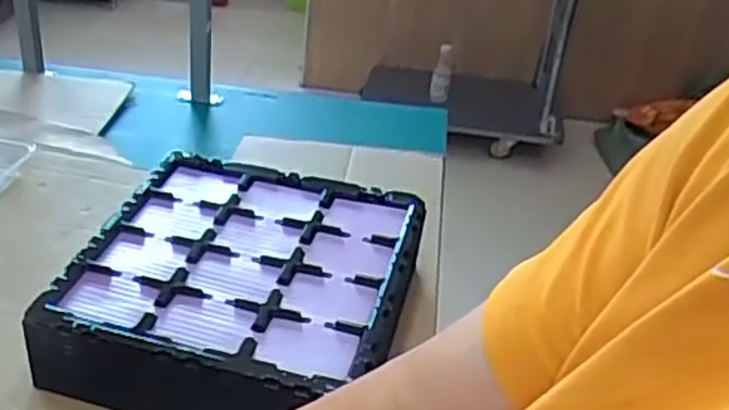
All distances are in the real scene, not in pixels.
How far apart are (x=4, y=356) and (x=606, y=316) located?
72.8cm

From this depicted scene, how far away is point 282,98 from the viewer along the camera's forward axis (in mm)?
1393

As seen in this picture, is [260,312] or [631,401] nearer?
[631,401]

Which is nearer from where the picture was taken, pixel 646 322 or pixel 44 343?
pixel 646 322

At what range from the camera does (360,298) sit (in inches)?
32.31

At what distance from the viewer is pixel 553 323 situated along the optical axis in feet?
0.953

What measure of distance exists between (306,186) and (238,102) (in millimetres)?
449

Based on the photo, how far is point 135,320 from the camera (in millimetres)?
743

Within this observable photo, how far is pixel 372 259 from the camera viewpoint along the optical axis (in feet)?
2.885

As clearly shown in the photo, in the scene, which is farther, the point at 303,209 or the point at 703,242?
the point at 303,209

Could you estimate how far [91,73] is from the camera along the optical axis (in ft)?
4.713

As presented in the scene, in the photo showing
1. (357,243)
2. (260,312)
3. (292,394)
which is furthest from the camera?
(357,243)

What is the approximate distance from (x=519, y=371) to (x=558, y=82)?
269.4cm

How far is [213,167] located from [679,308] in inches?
33.56

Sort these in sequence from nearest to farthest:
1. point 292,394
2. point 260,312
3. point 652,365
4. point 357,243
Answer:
point 652,365
point 292,394
point 260,312
point 357,243

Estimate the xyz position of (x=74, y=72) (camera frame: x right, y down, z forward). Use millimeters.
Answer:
(-541, -250, 1418)

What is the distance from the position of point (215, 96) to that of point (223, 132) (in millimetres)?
122

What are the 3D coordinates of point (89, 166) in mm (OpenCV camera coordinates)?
(-422, -62, 1158)

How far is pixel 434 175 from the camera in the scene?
126.6 centimetres

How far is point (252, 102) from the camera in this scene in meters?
1.392

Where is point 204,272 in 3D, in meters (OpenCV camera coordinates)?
(-0.173, 0.071, 0.822)

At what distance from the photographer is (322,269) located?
85.3 cm

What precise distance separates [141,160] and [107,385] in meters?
0.565
